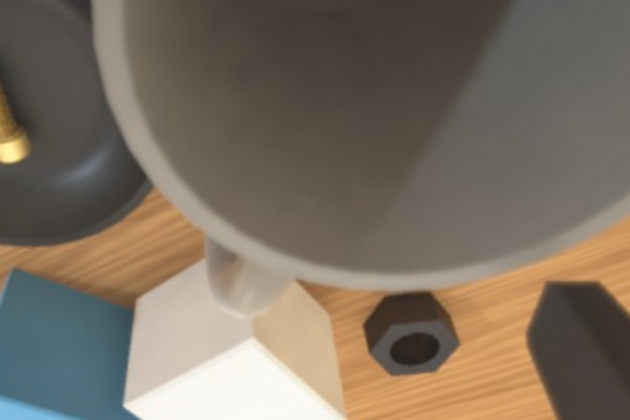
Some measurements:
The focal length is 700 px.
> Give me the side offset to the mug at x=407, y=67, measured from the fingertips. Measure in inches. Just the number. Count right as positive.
1.5
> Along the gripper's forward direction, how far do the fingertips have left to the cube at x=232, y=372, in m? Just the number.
0.058
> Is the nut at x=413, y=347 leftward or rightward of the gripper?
right
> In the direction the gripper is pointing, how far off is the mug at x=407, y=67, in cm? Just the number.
6.2
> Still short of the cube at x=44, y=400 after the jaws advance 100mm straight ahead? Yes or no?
No.
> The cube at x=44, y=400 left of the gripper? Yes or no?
Yes.
